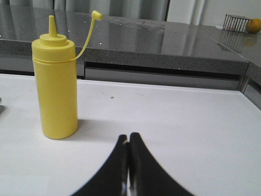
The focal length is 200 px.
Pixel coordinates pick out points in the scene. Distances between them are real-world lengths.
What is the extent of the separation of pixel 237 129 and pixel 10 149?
437 mm

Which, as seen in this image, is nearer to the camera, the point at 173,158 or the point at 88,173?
the point at 88,173

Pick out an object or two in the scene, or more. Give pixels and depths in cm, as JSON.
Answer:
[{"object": "seasoning bottle", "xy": [56, 87], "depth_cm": 31.0}, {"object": "orange", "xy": [254, 25], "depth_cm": 98.1}]

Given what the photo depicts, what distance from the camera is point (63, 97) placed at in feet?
1.06

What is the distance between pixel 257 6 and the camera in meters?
1.09

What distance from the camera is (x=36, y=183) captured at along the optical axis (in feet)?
0.94

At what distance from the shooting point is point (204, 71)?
0.57 m

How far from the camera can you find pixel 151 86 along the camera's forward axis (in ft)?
1.91

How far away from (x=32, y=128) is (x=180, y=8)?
991 millimetres

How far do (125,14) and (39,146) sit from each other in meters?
0.96

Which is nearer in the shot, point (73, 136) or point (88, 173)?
point (88, 173)

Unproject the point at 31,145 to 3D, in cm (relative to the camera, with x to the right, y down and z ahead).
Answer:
(-16.5, 7.9, 34.4)

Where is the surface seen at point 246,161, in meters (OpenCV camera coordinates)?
(0.203, 0.111, 0.365)

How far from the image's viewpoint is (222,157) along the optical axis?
1.207 ft

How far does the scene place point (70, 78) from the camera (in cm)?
31.8

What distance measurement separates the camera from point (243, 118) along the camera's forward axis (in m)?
0.49

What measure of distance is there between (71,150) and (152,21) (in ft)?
2.78
